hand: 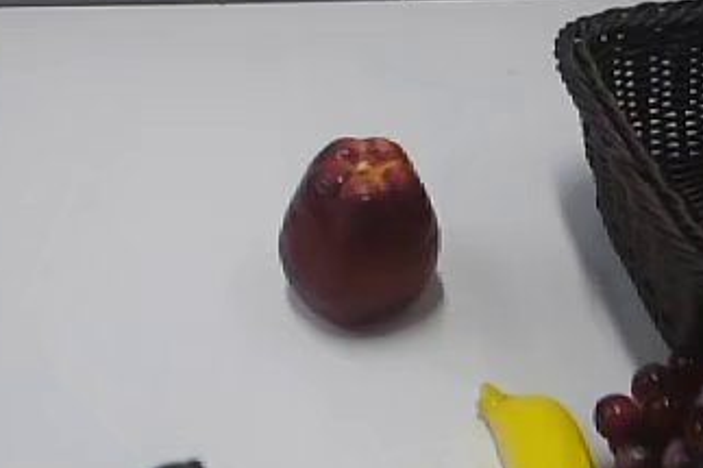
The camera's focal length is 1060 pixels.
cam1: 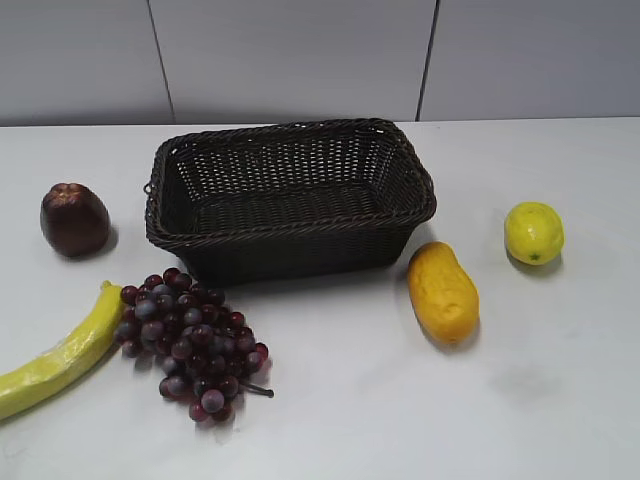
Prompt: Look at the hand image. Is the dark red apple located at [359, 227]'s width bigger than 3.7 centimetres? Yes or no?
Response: yes

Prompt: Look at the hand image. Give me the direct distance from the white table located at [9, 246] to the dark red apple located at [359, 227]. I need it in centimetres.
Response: approximately 19.1 centimetres

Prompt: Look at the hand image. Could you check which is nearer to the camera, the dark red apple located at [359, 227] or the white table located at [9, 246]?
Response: the dark red apple

